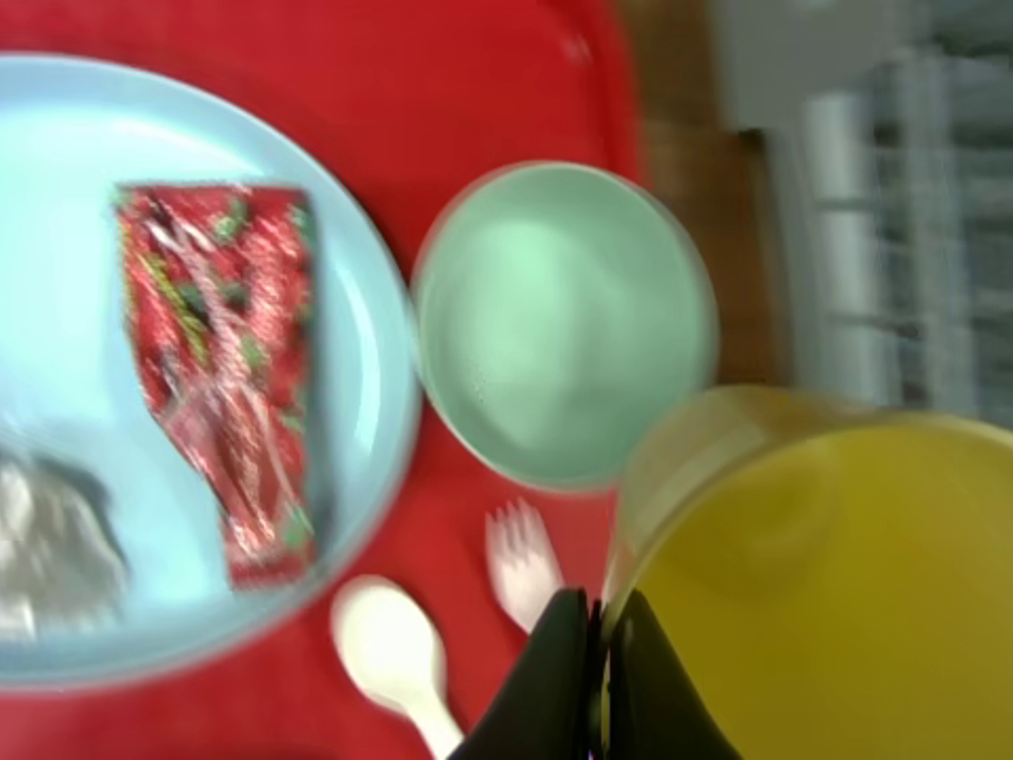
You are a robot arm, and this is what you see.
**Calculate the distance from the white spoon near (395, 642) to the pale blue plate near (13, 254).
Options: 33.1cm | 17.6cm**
17.6cm

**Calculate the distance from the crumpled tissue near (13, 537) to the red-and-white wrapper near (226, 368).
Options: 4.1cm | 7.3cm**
7.3cm

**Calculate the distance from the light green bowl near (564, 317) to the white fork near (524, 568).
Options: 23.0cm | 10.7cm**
10.7cm

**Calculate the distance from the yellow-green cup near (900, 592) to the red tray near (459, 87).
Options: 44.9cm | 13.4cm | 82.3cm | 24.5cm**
24.5cm

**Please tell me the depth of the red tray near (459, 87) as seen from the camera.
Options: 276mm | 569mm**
276mm

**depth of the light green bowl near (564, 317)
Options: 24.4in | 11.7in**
11.7in

